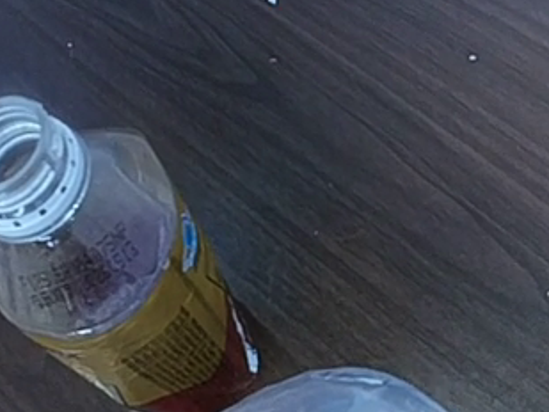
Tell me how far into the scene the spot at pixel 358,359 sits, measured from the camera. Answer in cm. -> 27.2 cm
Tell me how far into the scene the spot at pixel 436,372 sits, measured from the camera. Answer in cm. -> 26.5 cm
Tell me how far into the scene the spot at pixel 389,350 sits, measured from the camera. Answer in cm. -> 27.3 cm
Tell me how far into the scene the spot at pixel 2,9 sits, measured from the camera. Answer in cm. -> 41.3 cm
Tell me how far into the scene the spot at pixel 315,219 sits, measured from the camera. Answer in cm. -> 30.8 cm
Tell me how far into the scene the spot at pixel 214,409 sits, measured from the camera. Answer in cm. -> 24.9 cm
